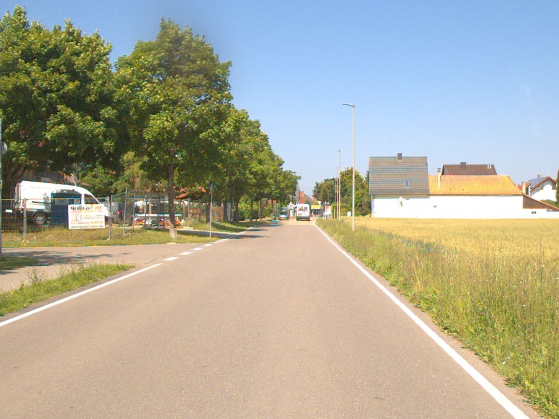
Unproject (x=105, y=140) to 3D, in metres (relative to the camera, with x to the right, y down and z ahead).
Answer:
(-7.91, -3.00, 33.63)

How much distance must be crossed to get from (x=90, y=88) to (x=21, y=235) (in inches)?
277

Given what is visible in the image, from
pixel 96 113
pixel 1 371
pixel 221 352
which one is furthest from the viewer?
pixel 96 113

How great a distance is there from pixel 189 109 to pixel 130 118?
3.19 metres

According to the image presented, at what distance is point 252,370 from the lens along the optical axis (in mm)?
6965

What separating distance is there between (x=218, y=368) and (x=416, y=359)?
2.07m

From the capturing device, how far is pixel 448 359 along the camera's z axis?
749 centimetres

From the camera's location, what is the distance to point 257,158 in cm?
6694

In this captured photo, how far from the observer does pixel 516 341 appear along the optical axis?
24.2 ft

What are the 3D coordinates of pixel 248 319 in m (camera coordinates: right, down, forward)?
(-0.43, 1.48, 10.33)

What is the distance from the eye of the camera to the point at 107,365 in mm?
7268

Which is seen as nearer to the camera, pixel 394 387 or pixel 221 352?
pixel 394 387

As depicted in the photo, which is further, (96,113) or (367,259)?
(96,113)

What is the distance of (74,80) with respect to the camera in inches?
1309

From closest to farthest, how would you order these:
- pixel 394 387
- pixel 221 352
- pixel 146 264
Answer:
1. pixel 394 387
2. pixel 221 352
3. pixel 146 264

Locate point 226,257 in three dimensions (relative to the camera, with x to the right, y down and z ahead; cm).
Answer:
(-169, 148, 2361)

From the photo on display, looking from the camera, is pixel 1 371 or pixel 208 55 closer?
pixel 1 371

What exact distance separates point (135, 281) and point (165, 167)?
2390 centimetres

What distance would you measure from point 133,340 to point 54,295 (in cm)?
482

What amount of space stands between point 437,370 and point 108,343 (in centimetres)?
381

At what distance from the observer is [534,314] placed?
23.4ft

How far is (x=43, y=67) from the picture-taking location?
3247cm

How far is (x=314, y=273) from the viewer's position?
17.8m
